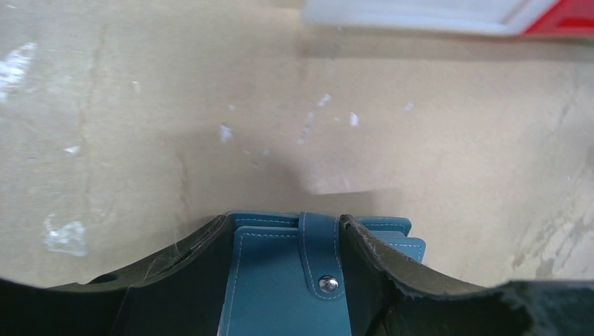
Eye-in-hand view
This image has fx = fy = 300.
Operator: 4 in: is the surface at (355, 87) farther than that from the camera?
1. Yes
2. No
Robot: 1
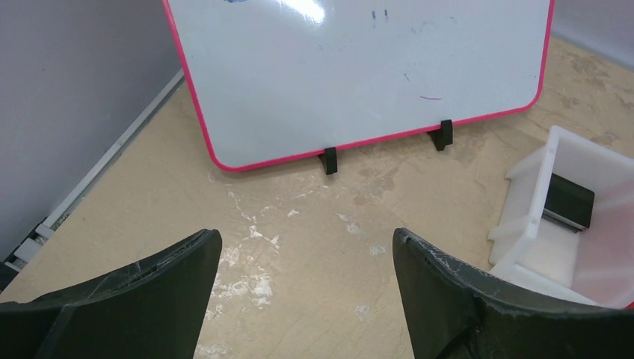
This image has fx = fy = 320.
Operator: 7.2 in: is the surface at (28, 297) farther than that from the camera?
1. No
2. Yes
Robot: 2
